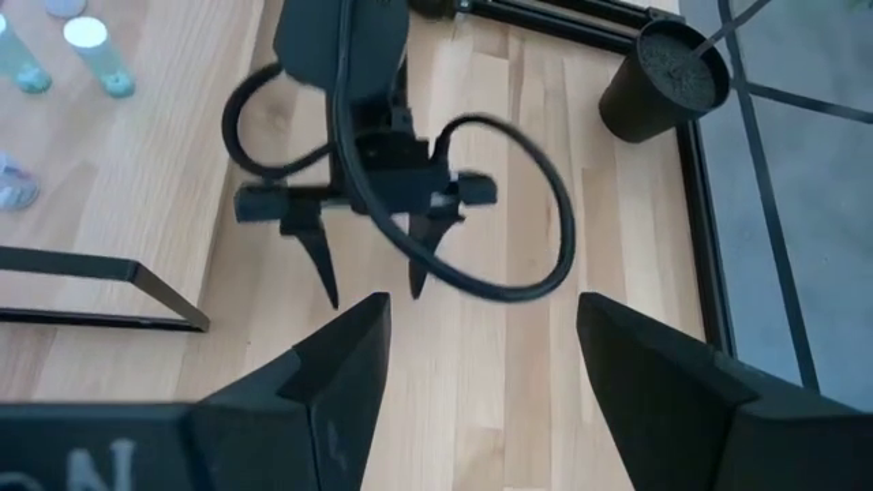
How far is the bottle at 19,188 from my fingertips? 375 millimeters
